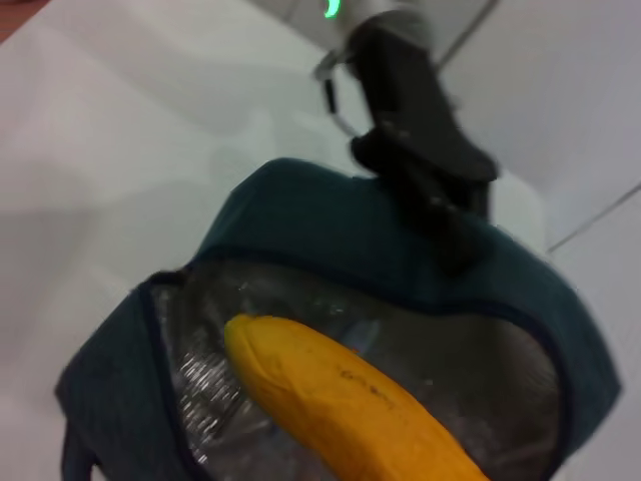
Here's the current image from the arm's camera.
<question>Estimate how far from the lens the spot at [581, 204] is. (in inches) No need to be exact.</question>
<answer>Roughly 27 in.</answer>
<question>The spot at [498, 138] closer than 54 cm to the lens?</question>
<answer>No.</answer>
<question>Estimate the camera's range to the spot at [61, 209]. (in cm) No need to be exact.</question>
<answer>Roughly 45 cm.</answer>
